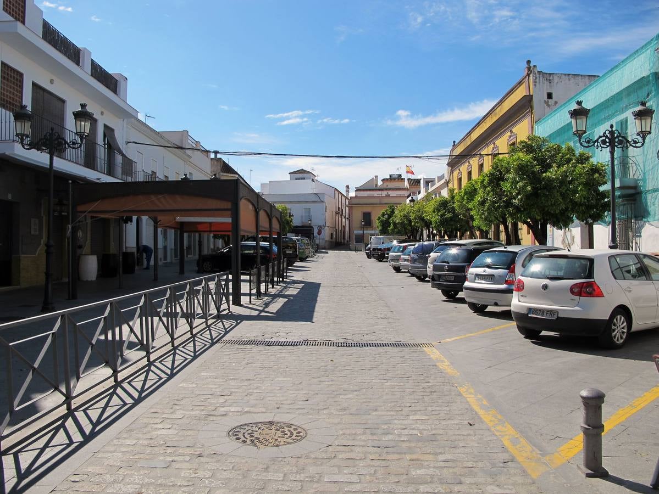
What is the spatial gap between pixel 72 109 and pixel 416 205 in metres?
29.1

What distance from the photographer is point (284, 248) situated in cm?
3098

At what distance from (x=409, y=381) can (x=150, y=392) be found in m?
3.06

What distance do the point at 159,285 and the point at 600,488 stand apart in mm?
17131

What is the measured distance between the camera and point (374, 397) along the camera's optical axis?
223 inches

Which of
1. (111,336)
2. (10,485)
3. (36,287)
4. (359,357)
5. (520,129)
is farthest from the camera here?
(520,129)

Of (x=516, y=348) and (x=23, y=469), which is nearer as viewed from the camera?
(x=23, y=469)

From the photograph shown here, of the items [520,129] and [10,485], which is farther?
[520,129]

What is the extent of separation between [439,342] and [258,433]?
5.12m

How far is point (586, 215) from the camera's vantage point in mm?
16562

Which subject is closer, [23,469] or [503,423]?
[23,469]

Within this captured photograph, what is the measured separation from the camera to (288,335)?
955cm

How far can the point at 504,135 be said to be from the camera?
29.4 meters

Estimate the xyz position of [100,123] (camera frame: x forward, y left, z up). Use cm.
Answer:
(2197, 977, 527)

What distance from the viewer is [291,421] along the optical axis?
4.84m

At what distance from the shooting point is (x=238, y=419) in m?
4.88

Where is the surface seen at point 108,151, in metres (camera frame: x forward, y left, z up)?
(21.75, 9.35, 4.06)

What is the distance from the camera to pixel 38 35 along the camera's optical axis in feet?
52.0

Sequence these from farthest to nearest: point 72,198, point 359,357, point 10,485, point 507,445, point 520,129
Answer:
point 520,129 → point 72,198 → point 359,357 → point 507,445 → point 10,485

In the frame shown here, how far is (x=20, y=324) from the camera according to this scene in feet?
13.7

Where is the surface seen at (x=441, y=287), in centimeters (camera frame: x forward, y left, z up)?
(1466, -320, -117)

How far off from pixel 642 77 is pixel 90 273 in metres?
20.6

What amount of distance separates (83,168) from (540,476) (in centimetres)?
1764
